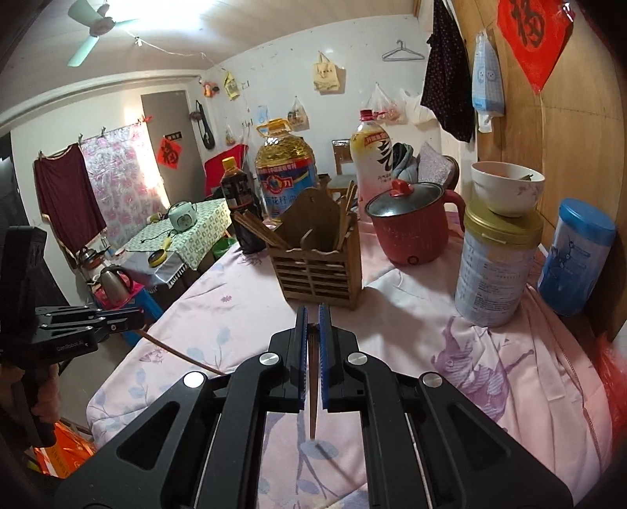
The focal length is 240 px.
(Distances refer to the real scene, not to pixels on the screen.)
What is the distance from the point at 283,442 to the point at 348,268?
26.6 centimetres

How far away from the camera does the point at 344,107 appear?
2197 millimetres

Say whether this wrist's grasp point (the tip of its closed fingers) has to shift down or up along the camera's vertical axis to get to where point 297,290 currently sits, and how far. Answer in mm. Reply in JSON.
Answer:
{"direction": "down", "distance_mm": 38}

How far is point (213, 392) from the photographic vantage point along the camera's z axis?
0.226 feet

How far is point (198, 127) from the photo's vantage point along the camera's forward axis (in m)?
2.700

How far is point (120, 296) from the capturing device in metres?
1.048

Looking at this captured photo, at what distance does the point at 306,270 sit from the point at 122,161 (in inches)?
101.84

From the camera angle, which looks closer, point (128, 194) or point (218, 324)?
point (218, 324)

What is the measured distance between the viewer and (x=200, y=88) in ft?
7.912

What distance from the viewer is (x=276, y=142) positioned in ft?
1.947

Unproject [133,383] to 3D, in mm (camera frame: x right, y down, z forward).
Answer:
(-333, 246, 298)

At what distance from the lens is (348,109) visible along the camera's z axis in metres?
2.200

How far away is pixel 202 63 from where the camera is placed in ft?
6.690

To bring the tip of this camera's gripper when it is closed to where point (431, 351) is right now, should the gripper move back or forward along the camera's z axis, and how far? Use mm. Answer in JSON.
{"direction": "forward", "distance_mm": 169}

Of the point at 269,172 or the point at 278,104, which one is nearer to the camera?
the point at 269,172

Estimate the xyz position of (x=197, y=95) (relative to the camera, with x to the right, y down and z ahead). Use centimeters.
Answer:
(-157.0, -208.6, 246.9)

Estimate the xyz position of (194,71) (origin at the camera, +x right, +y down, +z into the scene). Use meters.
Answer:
(-1.525, -2.289, 2.154)

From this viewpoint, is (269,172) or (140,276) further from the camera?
(140,276)

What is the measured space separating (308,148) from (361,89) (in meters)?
2.038

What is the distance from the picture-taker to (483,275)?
0.905ft

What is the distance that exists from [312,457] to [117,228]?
2.563 meters

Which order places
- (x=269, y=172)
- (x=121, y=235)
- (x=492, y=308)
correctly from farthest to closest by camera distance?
(x=121, y=235) → (x=269, y=172) → (x=492, y=308)

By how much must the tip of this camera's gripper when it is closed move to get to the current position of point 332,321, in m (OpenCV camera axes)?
(0.030, 0.083, 0.266)

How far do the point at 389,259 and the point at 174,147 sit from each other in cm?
306.6

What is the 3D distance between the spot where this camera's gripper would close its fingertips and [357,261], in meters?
0.279

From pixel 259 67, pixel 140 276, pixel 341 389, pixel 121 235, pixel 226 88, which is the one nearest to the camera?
pixel 341 389

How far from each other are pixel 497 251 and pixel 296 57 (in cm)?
278.1
